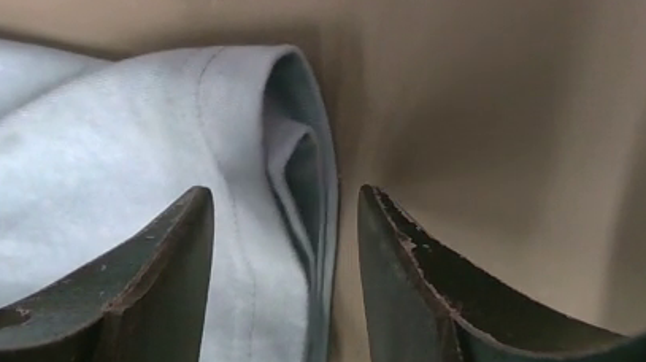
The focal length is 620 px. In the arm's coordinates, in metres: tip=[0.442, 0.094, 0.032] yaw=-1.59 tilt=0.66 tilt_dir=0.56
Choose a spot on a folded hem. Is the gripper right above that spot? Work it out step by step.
Folded hem: pixel (297, 145)
Where the gripper would land: (287, 196)
Error right in the picture ≈ 0.001 m
Error up in the picture ≈ 0.012 m
Picture right, in the arm's axes = (cos(yaw), sin(yaw)) = (cos(-1.59), sin(-1.59)) = (-0.019, -1.000)
Picture up, in the arm's axes = (-sin(yaw), cos(yaw)) = (1.000, -0.019)
Move = error right · picture right + error up · picture up = 0.001 · (-0.019, -1.000) + 0.012 · (1.000, -0.019) = (0.012, -0.001) m
New position = tip + move = (0.442, 0.094) + (0.012, -0.001) = (0.454, 0.093) m
Distance to move = √(0.012² + (-0.001)²) = 0.012 m
Lined up (within 0.02 m)? 0.012 < 0.02, so yes
